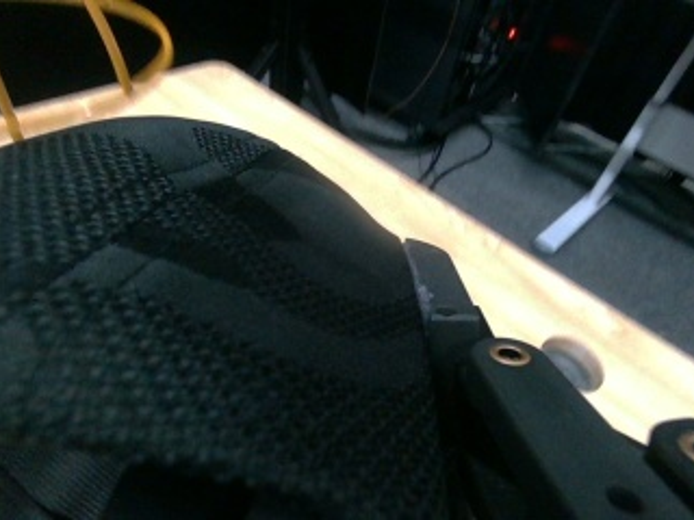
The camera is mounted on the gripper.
pixel 606,332 range from camera ... 39 cm
pixel 508,122 distance to camera ... 193 cm
pixel 677,83 depth from viewpoint ... 131 cm
